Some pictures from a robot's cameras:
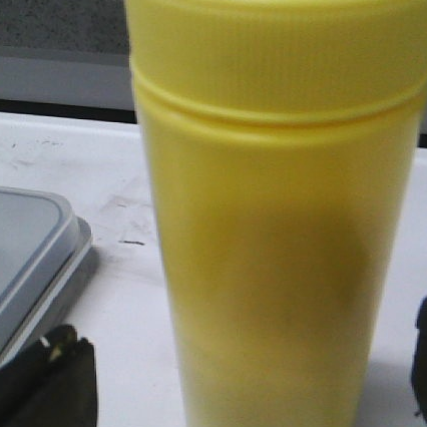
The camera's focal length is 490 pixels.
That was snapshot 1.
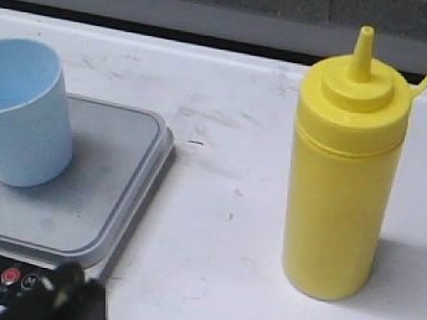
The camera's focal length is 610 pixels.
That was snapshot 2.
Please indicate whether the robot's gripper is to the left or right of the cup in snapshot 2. right
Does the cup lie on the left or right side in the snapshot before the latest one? right
